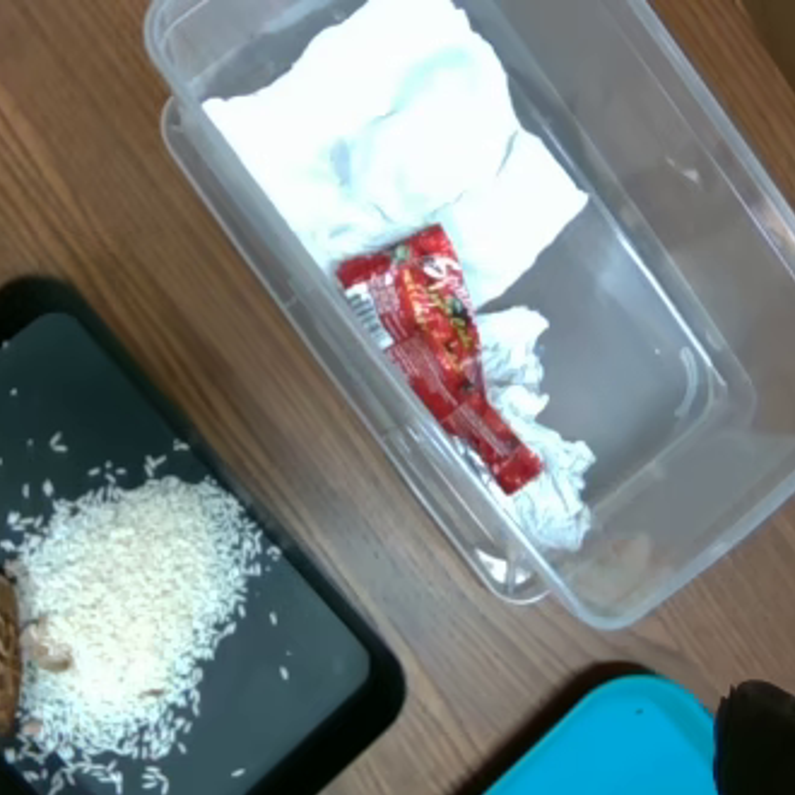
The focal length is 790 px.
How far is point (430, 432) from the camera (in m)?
0.33
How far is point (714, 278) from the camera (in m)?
0.40
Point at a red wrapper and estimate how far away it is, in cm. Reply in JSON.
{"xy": [408, 297], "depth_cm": 37.6}
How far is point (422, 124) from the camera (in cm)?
39.3
